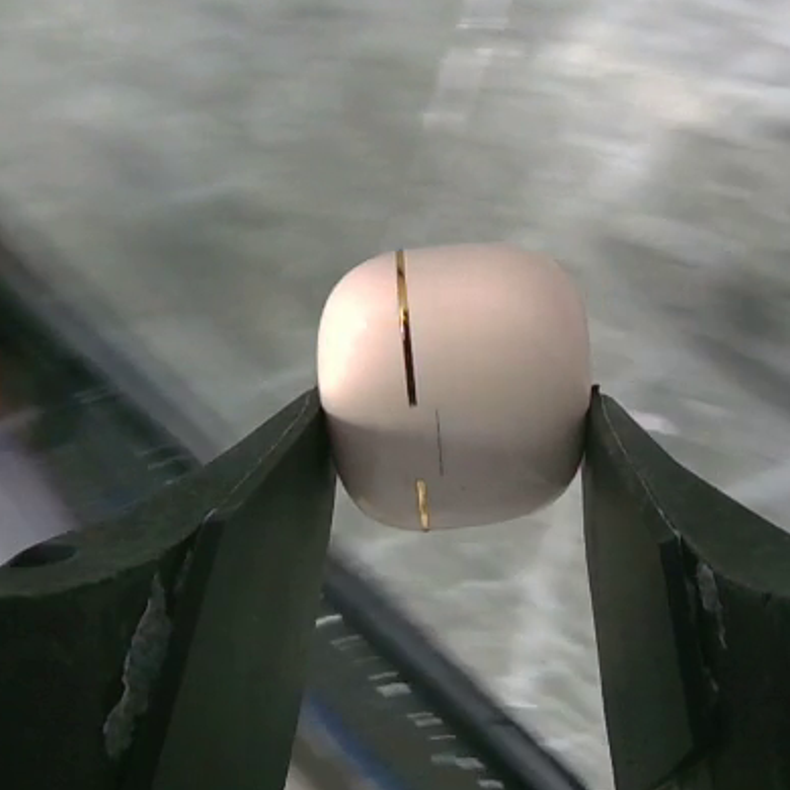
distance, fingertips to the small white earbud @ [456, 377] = 3 cm
